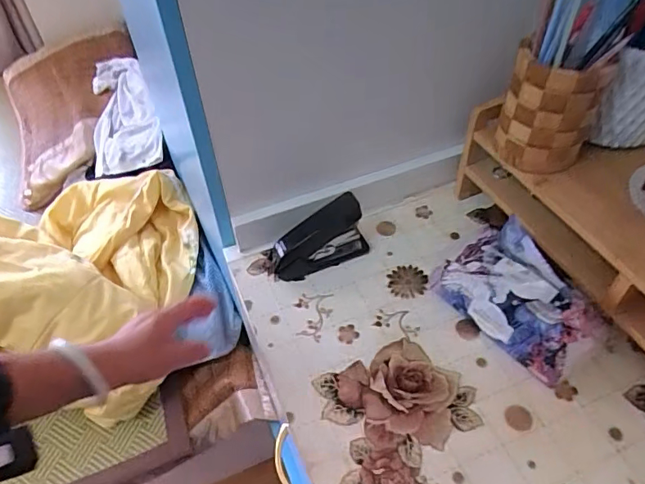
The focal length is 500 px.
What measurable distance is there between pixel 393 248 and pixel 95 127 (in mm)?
722

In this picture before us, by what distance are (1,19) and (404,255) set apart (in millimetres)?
1271

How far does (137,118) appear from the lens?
1.01 m

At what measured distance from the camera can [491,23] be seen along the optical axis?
619mm

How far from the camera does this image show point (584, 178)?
570 mm

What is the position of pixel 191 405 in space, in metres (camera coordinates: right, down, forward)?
(-0.204, 0.254, 0.782)

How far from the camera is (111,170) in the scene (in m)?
0.96

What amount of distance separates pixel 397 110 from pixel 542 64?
0.32 meters

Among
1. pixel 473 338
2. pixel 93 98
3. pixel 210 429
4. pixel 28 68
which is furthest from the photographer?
pixel 28 68

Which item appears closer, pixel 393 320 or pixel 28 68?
pixel 393 320

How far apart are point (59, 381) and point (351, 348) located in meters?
0.29

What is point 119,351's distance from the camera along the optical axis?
1.556 ft

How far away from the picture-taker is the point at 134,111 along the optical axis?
40.81 inches

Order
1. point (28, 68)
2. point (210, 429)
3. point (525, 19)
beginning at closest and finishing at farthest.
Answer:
point (525, 19) < point (210, 429) < point (28, 68)

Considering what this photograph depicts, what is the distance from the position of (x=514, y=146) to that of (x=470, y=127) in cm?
7.9

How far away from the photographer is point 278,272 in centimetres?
61.6

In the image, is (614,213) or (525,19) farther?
(525,19)

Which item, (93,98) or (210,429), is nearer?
(210,429)

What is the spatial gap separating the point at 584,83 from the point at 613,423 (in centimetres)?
33.7

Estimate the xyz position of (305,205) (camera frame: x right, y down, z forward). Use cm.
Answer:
(-2.1, -4.6, 63.7)

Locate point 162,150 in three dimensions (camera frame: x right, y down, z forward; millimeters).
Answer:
(-293, -169, 923)

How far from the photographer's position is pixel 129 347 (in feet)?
1.56

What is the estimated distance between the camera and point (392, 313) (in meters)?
0.59
